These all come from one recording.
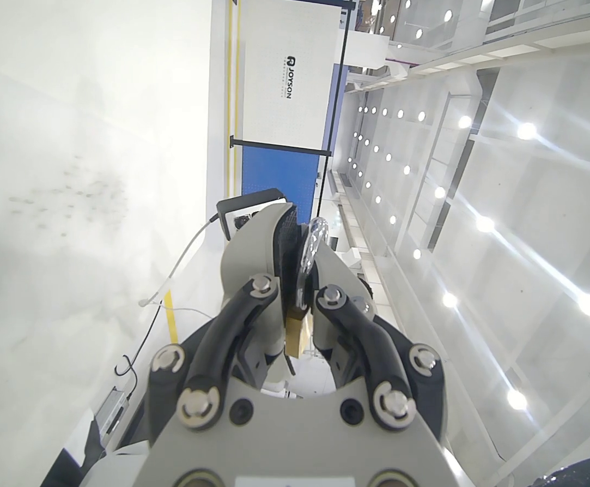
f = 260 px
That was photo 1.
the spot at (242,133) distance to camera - 298 centimetres
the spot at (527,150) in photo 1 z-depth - 556 centimetres
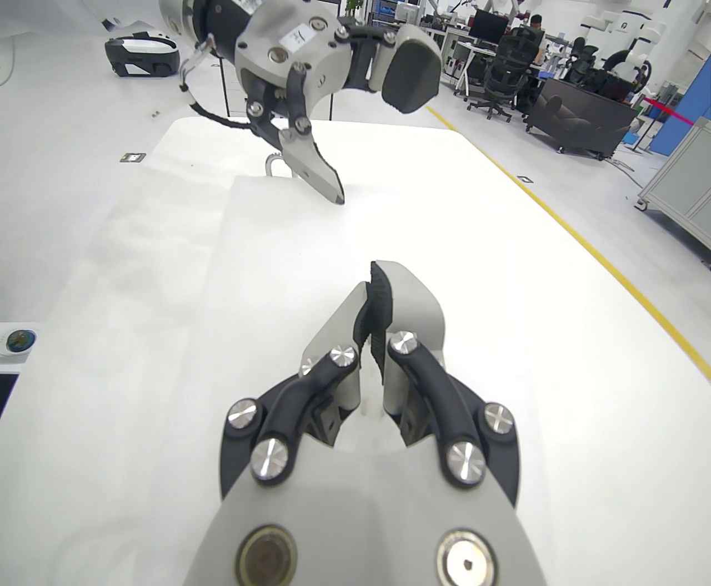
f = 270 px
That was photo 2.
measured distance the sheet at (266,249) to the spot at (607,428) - 33 centimetres
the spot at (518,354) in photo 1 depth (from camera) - 561 centimetres
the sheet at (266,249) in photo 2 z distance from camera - 28 centimetres
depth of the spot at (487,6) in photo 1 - 615 centimetres
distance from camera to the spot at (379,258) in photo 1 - 1007 centimetres
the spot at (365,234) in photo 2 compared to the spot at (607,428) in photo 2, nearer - The spot at (607,428) in photo 2
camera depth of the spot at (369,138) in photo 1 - 1112 centimetres
